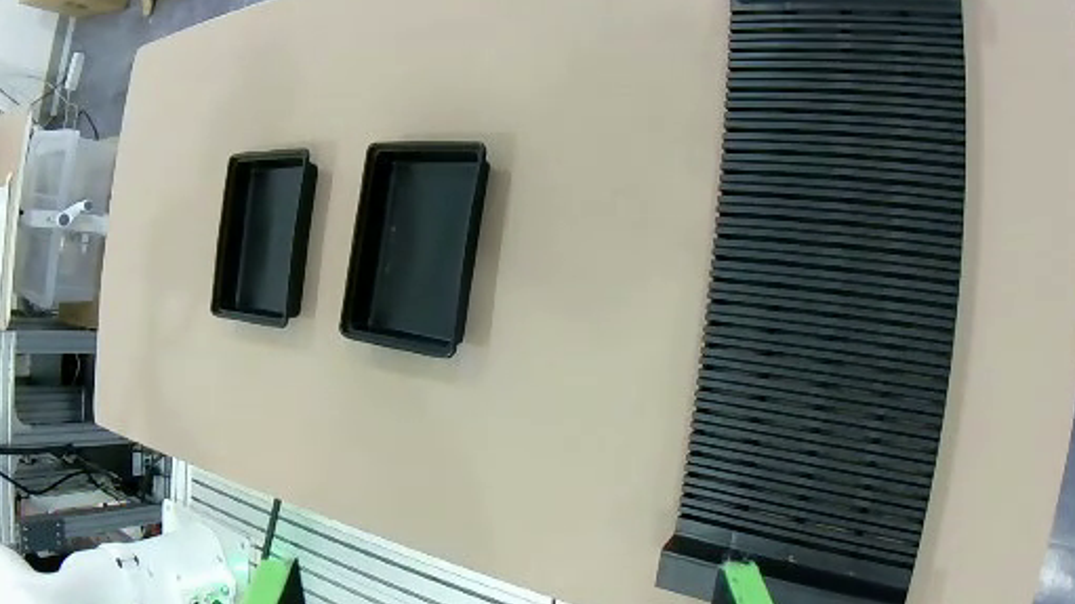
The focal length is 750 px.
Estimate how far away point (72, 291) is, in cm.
201.8
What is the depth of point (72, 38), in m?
3.064
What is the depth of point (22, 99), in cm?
294.0
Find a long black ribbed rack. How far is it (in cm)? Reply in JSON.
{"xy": [840, 219], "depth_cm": 47.1}
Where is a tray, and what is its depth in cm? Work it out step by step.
Position in the image: (419, 213)
Endpoints: (399, 349), (430, 143)
Span in pixels = sqrt((430 - 399)^2 + (349 - 143)^2) = 208 px
True span: about 19.2 cm
Distance from the camera = focal length * true span / span in pixels = 750 * 19.2 / 208 = 69.2 cm
